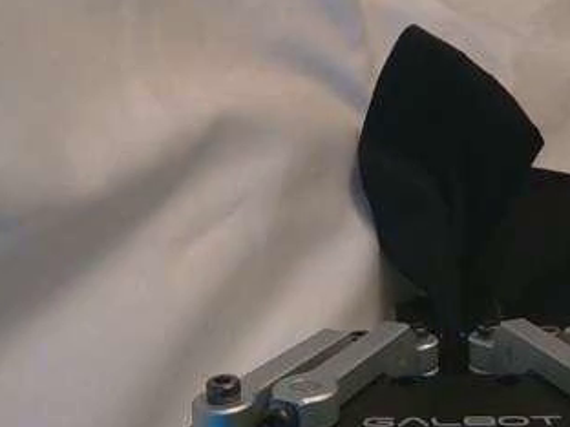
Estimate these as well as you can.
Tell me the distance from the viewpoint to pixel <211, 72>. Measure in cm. Depth: 19.6 centimeters.
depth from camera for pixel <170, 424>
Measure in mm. Roughly 150 millimeters.
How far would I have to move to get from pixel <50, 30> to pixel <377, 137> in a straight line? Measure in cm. Straight line: 9.8 centimeters.
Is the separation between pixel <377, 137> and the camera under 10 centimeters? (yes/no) no
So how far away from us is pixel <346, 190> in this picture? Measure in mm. I'd say 206 millimeters.
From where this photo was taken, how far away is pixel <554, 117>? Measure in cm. Maybe 28.5 centimeters.
